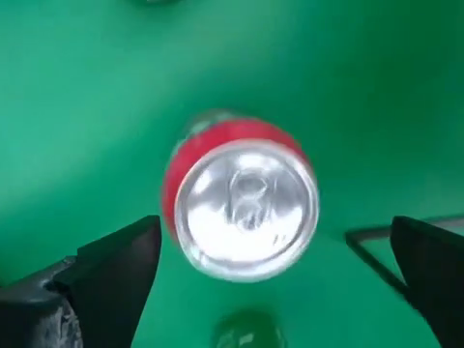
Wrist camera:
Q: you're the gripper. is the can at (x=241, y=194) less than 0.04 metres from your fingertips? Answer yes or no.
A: Yes.
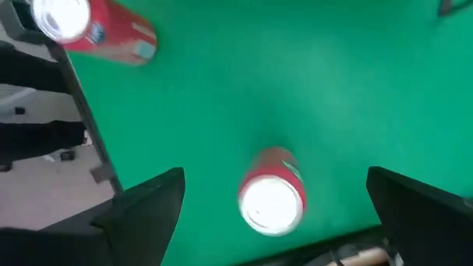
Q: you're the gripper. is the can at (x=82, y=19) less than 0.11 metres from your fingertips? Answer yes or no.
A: No.
